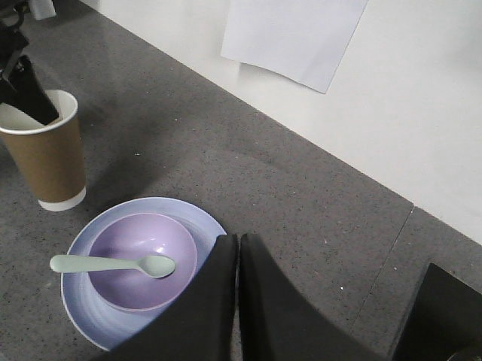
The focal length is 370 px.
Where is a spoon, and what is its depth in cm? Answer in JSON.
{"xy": [156, 266], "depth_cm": 49.8}
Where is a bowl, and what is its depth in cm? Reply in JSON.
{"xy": [136, 236], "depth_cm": 50.6}
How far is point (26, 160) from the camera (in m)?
0.39
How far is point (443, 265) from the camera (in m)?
0.59
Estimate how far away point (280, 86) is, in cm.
70.4
